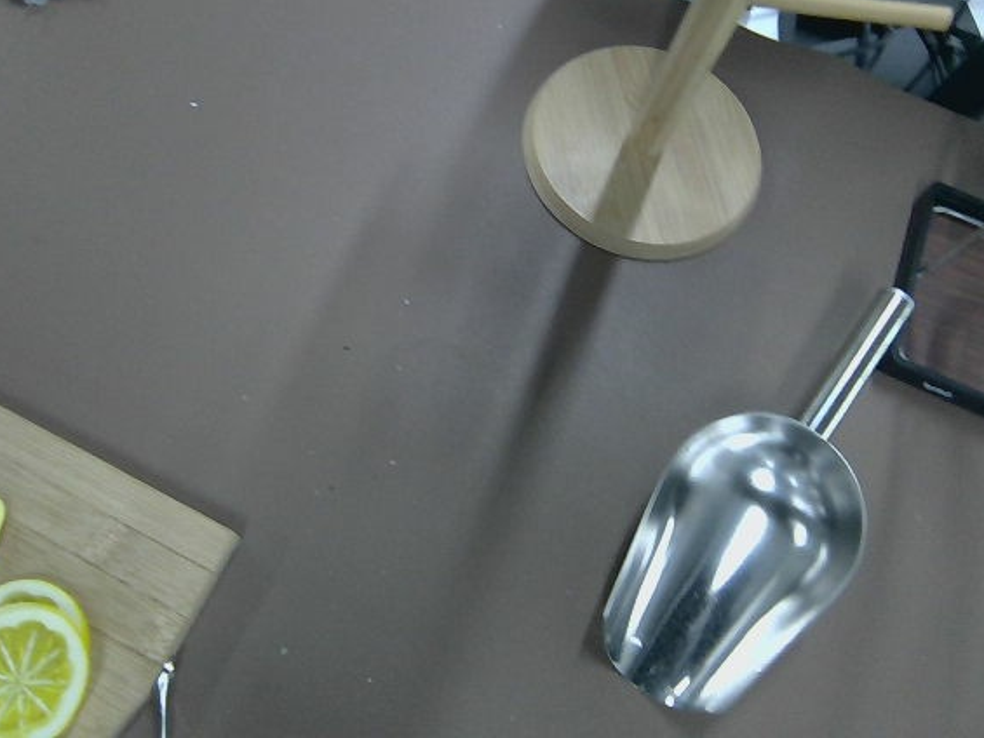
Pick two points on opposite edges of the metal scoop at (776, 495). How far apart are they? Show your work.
Actual size ≈ 9.5 cm
Edge pixels: (681, 448), (863, 539)
Size in pixels = √((863 − 681)² + (539 − 448)²) = 203 px
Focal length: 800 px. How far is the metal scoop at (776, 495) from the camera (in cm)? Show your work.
Distance from the camera = focal length × actual size ÷ size in pixels = 800 × 9.5 ÷ 203 = 37.4 cm
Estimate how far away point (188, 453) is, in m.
0.414
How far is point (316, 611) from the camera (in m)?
0.391
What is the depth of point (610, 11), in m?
0.548
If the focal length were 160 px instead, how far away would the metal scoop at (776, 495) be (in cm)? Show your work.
Distance from the camera = focal length × actual size ÷ size in pixels = 160 × 9.5 ÷ 203 = 7.5 cm
